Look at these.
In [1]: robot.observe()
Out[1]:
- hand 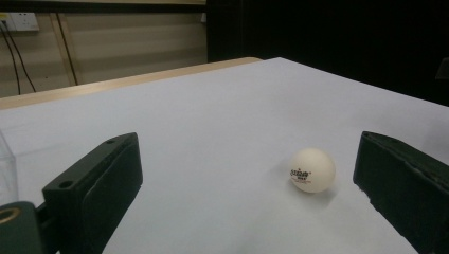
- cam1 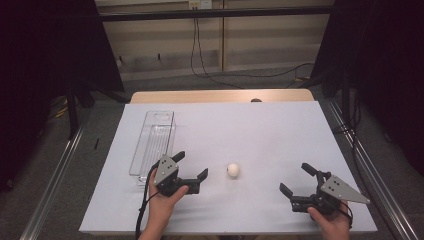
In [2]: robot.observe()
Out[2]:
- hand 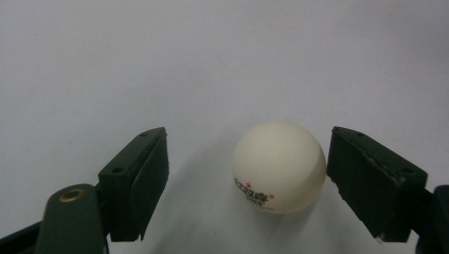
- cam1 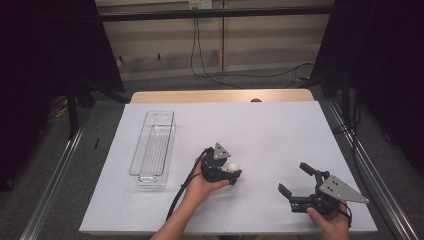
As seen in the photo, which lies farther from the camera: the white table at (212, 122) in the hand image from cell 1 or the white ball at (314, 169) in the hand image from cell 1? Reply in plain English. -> The white table lies farther out.
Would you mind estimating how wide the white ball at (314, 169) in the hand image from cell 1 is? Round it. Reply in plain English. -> About 0.04 metres, judging by the image.
